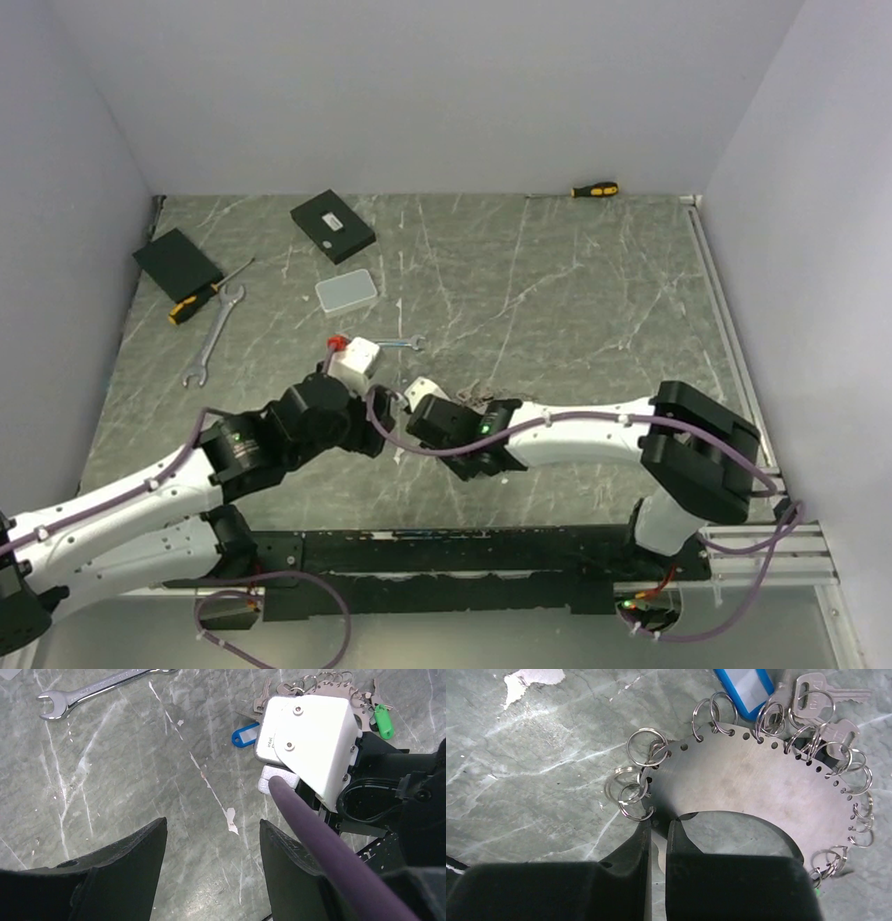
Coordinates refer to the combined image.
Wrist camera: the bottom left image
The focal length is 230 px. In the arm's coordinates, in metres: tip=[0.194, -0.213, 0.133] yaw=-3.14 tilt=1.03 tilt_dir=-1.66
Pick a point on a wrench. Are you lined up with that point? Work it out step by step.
Wrench: pixel (100, 690)
Where the gripper would land if it went straight down: (200, 824)
Gap right in the image ≈ -0.122 m
Gap up in the image ≈ 0.154 m
Image right, in the arm's axes = (cos(yaw), sin(yaw)) = (cos(-3.14), sin(-3.14)) = (-1.000, -0.002)
Image up, in the arm's axes = (-sin(yaw), cos(yaw)) = (0.002, -1.000)
Move = gap right × image right + gap up × image up = -0.122 × (-1.000, -0.002) + 0.154 × (0.002, -1.000) = (0.122, -0.154) m
New position = tip + move = (0.194, -0.213) + (0.122, -0.154) = (0.316, -0.367) m
Distance to move = √(0.122² + (-0.154)²) = 0.196 m
Lined up (within 0.02 m)? 0.196 ≥ 0.02, so no
